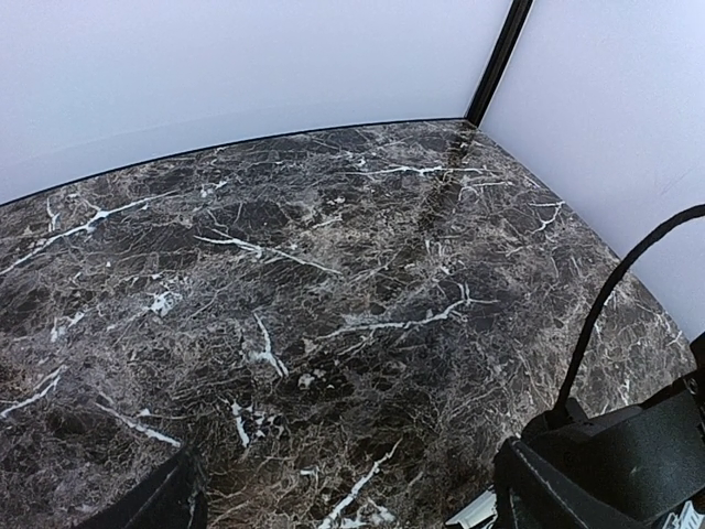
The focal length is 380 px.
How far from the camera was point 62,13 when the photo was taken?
0.284 m

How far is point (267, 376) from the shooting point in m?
0.317

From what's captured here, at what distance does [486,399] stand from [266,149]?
17.58 inches

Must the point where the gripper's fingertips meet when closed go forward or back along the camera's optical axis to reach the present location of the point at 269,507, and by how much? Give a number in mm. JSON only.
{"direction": "forward", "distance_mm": 151}

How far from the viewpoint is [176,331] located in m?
0.325

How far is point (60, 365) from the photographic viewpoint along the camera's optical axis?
270mm

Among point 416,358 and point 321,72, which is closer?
point 416,358

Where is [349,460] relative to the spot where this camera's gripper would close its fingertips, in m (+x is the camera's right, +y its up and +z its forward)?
(0.003, -0.104, 0.189)

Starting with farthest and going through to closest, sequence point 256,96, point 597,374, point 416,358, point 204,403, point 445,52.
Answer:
point 445,52 > point 256,96 > point 597,374 > point 416,358 > point 204,403

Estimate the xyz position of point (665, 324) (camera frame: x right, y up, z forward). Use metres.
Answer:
(0.556, -0.101, 0.480)

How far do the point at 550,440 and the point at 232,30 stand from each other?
0.544m

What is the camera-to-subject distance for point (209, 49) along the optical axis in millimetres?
432

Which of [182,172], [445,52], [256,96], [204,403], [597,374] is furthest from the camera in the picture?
[445,52]

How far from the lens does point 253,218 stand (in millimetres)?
439

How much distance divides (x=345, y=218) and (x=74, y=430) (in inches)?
14.95

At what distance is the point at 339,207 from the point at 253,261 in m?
0.144

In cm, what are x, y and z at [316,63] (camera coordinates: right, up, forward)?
(-4.2, 31.9, 53.8)

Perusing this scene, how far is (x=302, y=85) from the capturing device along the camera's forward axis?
1.825 feet

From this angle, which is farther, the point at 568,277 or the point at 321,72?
the point at 321,72

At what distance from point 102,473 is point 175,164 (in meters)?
0.397

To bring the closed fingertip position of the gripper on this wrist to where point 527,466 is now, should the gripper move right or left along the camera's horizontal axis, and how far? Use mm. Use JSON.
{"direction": "right", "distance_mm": 41}

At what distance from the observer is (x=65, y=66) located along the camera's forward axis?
331 millimetres

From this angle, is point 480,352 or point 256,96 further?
point 256,96

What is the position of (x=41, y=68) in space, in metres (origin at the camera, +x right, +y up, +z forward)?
(-0.367, 0.239, 0.313)

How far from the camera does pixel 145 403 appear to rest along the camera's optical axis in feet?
0.897

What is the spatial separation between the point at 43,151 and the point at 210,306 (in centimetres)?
34.0

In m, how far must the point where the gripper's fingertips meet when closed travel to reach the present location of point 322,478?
0.210
